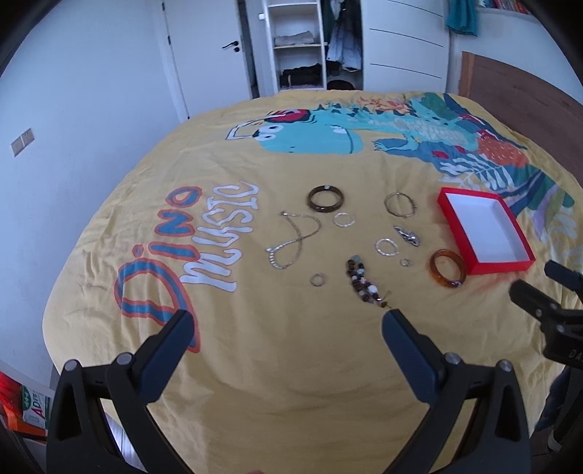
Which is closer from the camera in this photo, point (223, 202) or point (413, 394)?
point (413, 394)

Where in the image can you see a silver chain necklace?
(296, 243)

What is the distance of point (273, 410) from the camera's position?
208 millimetres

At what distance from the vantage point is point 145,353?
0.218 ft

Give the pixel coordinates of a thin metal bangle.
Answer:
(401, 204)

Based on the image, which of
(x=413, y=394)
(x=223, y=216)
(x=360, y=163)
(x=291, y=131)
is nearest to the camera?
(x=413, y=394)

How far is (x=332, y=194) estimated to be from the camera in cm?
46.2

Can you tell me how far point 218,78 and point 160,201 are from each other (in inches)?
70.76

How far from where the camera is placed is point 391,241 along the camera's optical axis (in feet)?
1.202

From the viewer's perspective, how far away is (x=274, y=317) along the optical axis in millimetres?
291

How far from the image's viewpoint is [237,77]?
1.531 m

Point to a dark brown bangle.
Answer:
(325, 199)

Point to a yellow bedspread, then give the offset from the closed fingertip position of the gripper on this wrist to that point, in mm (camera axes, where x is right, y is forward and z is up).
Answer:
(292, 357), offset (4, 121, -102)

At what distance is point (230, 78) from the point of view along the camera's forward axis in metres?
1.547

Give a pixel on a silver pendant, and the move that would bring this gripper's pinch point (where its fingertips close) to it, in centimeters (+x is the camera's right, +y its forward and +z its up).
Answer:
[408, 236], offset (22.3, 24.3, 5.3)

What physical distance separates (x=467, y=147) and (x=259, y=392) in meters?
0.972

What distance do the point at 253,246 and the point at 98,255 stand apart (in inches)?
16.37

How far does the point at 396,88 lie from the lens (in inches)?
48.63

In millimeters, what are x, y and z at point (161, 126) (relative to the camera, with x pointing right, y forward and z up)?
(-1261, 1719, 1179)

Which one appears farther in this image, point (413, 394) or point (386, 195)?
point (386, 195)

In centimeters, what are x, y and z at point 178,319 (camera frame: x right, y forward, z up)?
(-5.1, 9.2, -3.4)

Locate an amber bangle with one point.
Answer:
(448, 268)

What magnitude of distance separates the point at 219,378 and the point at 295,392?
9.6 centimetres
